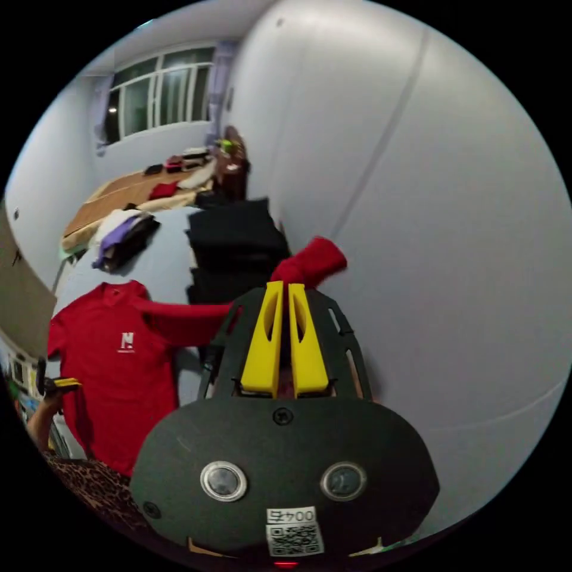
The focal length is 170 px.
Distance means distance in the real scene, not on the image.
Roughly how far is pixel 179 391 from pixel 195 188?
70.51 inches

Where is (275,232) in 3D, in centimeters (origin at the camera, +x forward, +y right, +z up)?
(55.0, -4.2, 20.3)

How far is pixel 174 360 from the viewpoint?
409 mm

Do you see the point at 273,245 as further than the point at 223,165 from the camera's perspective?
No

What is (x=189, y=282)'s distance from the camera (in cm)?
56.4

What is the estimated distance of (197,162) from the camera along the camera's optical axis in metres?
1.656

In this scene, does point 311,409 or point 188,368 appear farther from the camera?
point 188,368

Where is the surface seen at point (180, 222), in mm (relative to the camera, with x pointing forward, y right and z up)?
(732, -572, 367)

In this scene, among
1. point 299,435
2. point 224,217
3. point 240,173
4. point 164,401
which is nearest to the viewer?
point 299,435

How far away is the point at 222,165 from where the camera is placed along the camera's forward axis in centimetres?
117.7

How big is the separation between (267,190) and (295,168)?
0.321 meters

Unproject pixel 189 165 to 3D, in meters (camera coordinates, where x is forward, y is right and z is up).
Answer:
(1.630, -1.334, 1.695)

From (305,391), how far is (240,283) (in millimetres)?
397

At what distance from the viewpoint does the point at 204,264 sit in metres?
0.432

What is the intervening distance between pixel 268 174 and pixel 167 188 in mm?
1346

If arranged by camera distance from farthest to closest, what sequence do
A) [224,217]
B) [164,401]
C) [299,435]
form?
1. [224,217]
2. [164,401]
3. [299,435]

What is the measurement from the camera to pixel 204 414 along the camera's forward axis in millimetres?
43

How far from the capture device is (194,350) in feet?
1.462

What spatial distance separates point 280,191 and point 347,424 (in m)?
0.824

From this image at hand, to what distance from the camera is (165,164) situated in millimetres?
1518

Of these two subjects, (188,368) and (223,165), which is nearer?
(188,368)

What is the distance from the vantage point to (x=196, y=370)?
0.417 meters

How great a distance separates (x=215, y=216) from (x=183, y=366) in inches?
20.29
